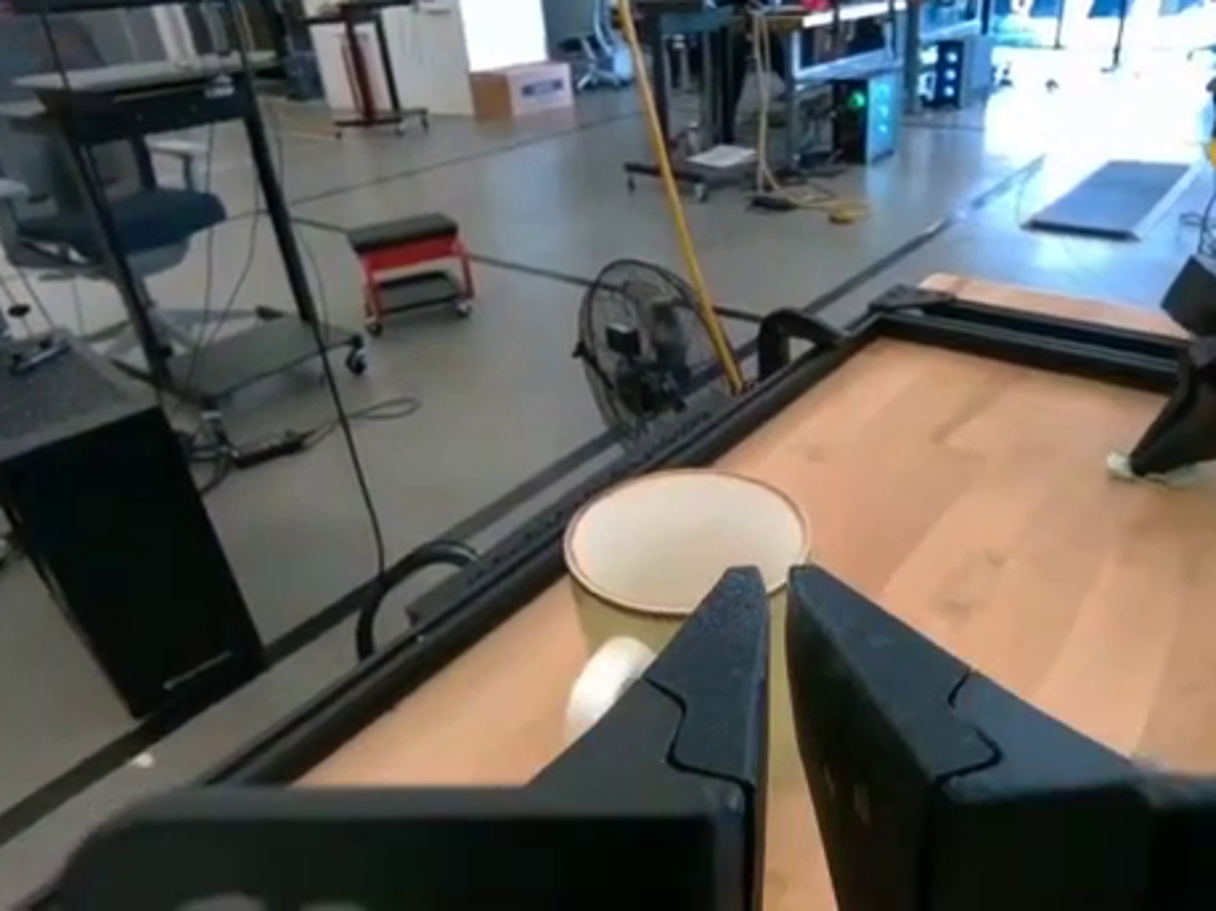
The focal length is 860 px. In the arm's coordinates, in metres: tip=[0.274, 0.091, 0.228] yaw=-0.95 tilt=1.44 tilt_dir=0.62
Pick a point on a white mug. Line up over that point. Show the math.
White mug: at (682, 560)
Where the gripper would land: below the image
Offset right in the image ~ -0.015 m
Offset up in the image ~ 0.197 m
Image right, in the arm's axes = (cos(yaw), sin(yaw)) = (cos(-0.95), sin(-0.95)) = (0.582, -0.813)
Image up, in the arm's axes = (-sin(yaw), cos(yaw)) = (0.813, 0.582)
Move = offset right * image right + offset up * image up = -0.015 * (0.582, -0.813) + 0.197 * (0.813, 0.582) = (0.151, 0.127) m
Goal = tip + move = (0.274, 0.091) + (0.151, 0.127) = (0.425, 0.218) m
Distance to move = sqrt(0.151**2 + 0.127**2) = 0.197 m
Already lined up (within 0.02 m)? 0.197 >= 0.02, so no
